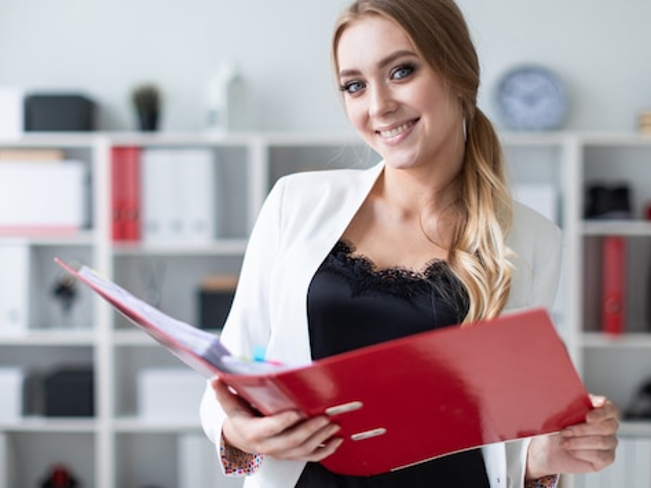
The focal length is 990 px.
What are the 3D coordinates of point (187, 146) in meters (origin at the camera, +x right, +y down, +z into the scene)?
(-0.58, -0.41, 4.18)

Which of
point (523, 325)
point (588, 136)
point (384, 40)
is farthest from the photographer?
point (588, 136)

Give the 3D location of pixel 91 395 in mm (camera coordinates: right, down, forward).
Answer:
(-961, 622, 4054)

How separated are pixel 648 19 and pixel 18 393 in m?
3.08

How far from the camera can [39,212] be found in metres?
4.04

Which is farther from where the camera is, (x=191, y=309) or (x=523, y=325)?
(x=191, y=309)

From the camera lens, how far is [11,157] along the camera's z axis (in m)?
4.10

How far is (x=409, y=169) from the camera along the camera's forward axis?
1580mm

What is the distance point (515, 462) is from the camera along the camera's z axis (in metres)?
1.49

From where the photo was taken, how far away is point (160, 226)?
4.00 meters

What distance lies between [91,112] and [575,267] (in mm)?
2109

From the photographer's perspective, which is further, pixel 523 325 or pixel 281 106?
pixel 281 106

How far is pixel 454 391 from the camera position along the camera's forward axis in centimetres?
115

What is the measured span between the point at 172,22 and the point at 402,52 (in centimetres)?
307

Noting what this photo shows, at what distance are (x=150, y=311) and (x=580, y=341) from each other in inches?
122

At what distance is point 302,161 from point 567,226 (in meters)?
1.17

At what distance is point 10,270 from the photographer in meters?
4.02

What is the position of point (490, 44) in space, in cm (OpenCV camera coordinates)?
(70, -85, 420)

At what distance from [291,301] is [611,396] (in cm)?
312

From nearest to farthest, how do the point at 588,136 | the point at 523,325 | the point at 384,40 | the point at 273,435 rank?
the point at 523,325, the point at 273,435, the point at 384,40, the point at 588,136

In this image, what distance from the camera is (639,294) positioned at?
4.25m

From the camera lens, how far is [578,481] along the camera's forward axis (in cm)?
392
